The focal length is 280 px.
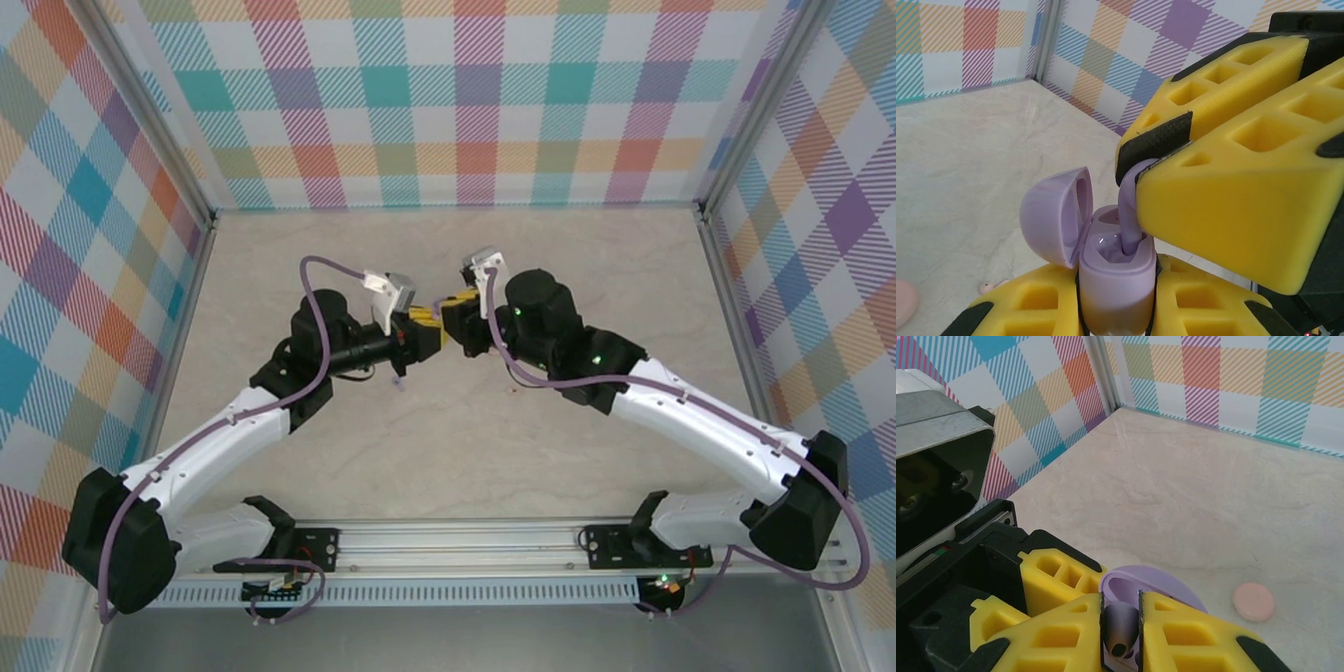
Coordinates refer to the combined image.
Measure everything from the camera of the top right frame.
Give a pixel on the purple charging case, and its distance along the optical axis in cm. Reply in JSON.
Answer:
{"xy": [1113, 280], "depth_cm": 6.4}

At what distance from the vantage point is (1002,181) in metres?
0.459

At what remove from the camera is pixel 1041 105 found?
0.697 meters

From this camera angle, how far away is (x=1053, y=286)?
0.070 meters

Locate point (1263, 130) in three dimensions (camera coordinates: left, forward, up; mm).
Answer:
(-33, 61, 9)

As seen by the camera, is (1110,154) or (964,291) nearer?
(964,291)

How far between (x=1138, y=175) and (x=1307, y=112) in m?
0.040

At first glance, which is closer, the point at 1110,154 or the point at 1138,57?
the point at 1110,154

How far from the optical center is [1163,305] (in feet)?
0.205

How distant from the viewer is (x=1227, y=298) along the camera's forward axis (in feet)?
0.210

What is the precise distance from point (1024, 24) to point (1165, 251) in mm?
649

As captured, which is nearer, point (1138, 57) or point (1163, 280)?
point (1163, 280)

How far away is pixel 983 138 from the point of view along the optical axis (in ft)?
1.705

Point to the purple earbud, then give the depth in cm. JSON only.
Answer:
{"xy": [1129, 210], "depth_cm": 7.1}

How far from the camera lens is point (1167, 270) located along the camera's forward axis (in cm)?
7.6

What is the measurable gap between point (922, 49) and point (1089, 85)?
1.331ft

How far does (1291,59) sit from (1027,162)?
49.1 cm

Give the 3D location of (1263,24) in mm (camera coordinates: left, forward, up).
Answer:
(-303, 560, 298)

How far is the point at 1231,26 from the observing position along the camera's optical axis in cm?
58.7
